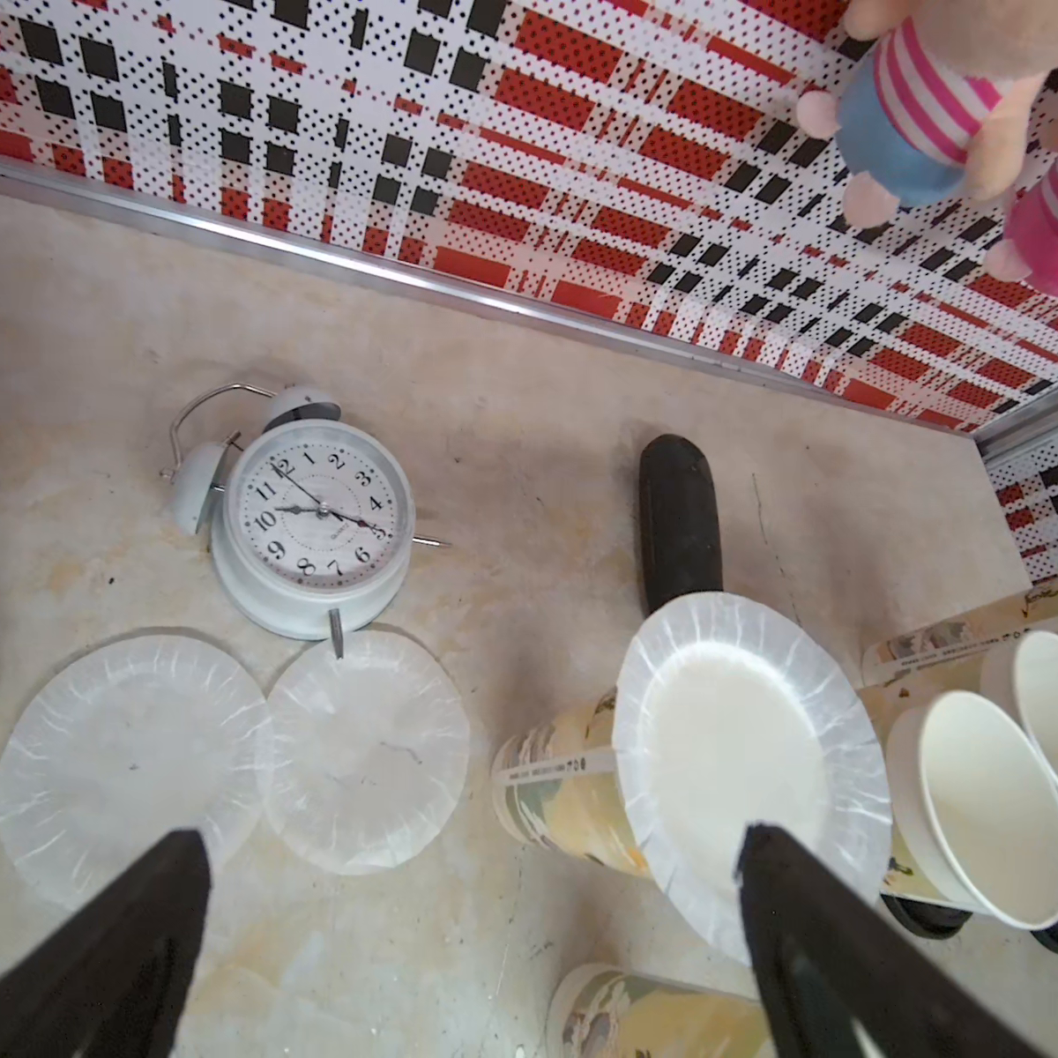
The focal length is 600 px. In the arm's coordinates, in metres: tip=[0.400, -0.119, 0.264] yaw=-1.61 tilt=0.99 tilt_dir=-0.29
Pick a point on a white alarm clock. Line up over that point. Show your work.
White alarm clock: at (316, 520)
Where the gripper would land: (302, 852)
Error right in the image ≈ -0.016 m, after correcting for the viewing angle (in raw pixels, the point is right of the landing spot)
Error up in the image ≈ 0.153 m
Image right, in the arm's axes = (cos(yaw), sin(yaw)) = (cos(-1.61), sin(-1.61)) = (-0.039, -0.999)
Image up, in the arm's axes = (-sin(yaw), cos(yaw)) = (0.999, -0.039)
Move = error right × image right + error up × image up = -0.016 × (-0.039, -0.999) + 0.153 × (0.999, -0.039) = (0.153, 0.010) m
Goal = tip + move = (0.400, -0.119) + (0.153, 0.010) = (0.553, -0.109) m
Length of the move = √(0.153² + 0.010²) = 0.153 m
Lined up already (within 0.02 m)? 0.153 ≥ 0.02, so no
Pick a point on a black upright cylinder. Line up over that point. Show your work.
Black upright cylinder: at (680, 512)
Where the gripper would land: (302, 852)
Error right in the image ≈ 0.243 m
Error up in the image ≈ 0.210 m
Image right, in the arm's axes = (cos(yaw), sin(yaw)) = (cos(-1.61), sin(-1.61)) = (-0.039, -0.999)
Image up, in the arm's axes = (-sin(yaw), cos(yaw)) = (0.999, -0.039)
Move = error right × image right + error up × image up = 0.243 × (-0.039, -0.999) + 0.210 × (0.999, -0.039) = (0.200, -0.251) m
Goal = tip + move = (0.400, -0.119) + (0.200, -0.251) = (0.600, -0.370) m
Length of the move = √(0.200² + (-0.251)²) = 0.321 m
Lined up already (within 0.02 m)? 0.321 ≥ 0.02, so no
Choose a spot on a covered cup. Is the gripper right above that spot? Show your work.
Covered cup: at (559, 796)
Where the gripper would land: (302, 852)
Error right in the image ≈ 0.097 m
Error up in the image ≈ 0.021 m
Image right, in the arm's axes = (cos(yaw), sin(yaw)) = (cos(-1.61), sin(-1.61)) = (-0.039, -0.999)
Image up, in the arm's axes = (-sin(yaw), cos(yaw)) = (0.999, -0.039)
Move = error right × image right + error up × image up = 0.097 × (-0.039, -0.999) + 0.021 × (0.999, -0.039) = (0.017, -0.098) m
Goal = tip + move = (0.400, -0.119) + (0.017, -0.098) = (0.417, -0.217) m
Length of the move = √(0.017² + (-0.098)²) = 0.099 m
Lined up (within 0.02 m)? 0.099 ≥ 0.02, so no
